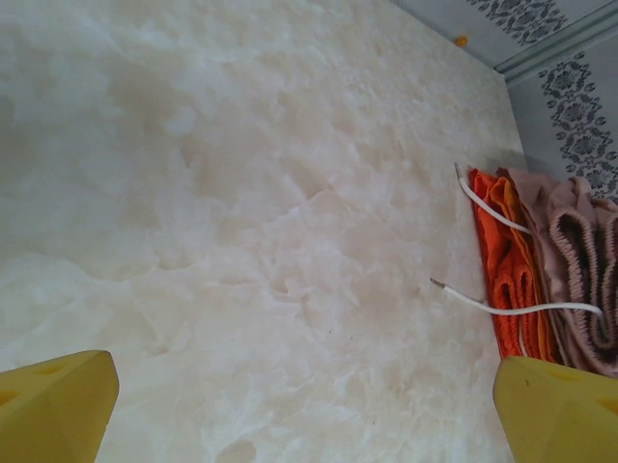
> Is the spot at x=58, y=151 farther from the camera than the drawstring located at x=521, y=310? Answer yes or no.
No.
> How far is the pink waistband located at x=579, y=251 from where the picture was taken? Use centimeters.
38.7 cm.
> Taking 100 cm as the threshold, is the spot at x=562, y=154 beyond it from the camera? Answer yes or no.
No.
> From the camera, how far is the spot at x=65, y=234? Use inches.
7.1 in.
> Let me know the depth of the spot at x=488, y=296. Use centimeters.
43.3 cm.
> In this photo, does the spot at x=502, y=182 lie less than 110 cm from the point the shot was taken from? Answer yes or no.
Yes.
